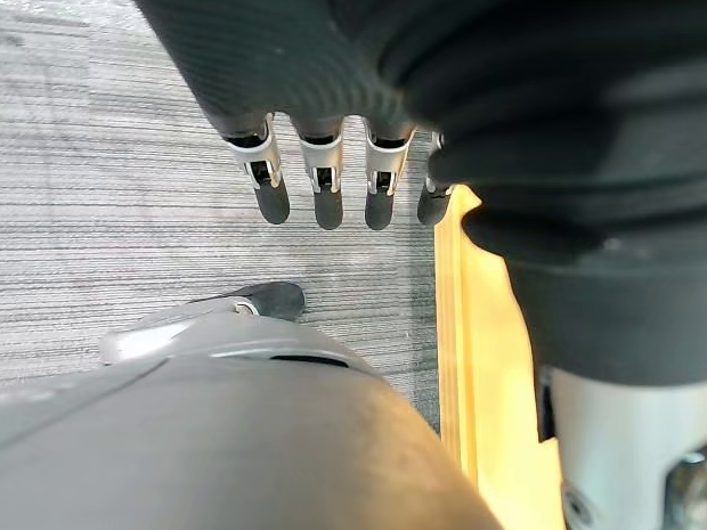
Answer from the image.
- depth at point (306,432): 9 centimetres
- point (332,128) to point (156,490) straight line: 12 centimetres
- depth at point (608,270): 5 centimetres
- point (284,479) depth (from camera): 8 centimetres
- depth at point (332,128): 13 centimetres
